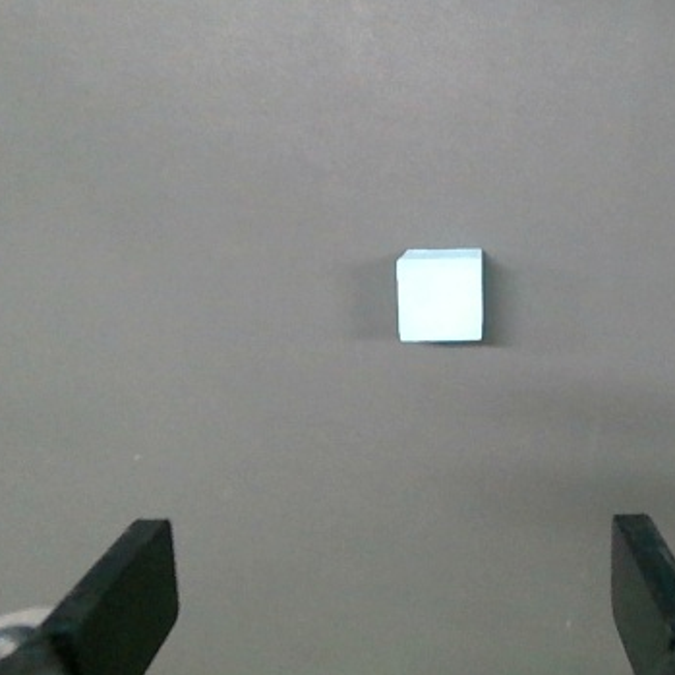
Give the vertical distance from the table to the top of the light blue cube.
2.2 inches
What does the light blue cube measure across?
2.4 inches
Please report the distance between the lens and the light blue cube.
21.1 inches
